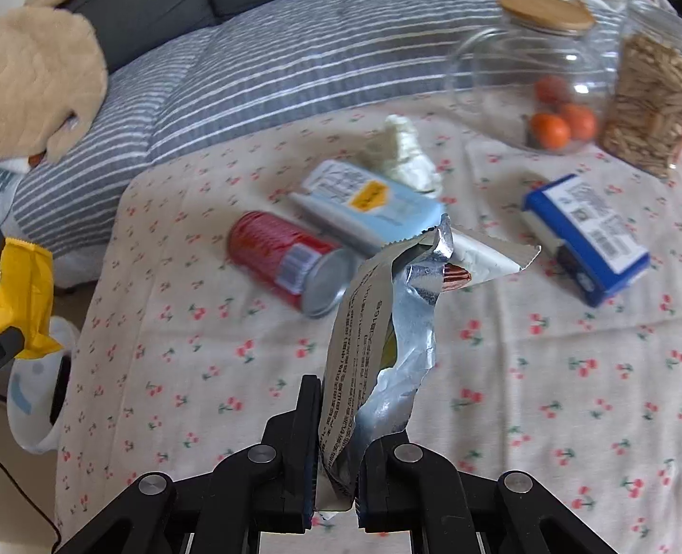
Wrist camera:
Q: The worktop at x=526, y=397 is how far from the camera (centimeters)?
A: 16.9cm
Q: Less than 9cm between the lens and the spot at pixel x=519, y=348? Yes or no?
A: no
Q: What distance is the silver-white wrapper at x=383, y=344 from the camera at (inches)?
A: 3.3in
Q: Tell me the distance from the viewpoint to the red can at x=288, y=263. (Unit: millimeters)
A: 208mm
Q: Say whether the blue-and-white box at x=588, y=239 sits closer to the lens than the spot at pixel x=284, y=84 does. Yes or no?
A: yes
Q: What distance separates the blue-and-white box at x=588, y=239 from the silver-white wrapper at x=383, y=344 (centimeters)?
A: 18.5cm
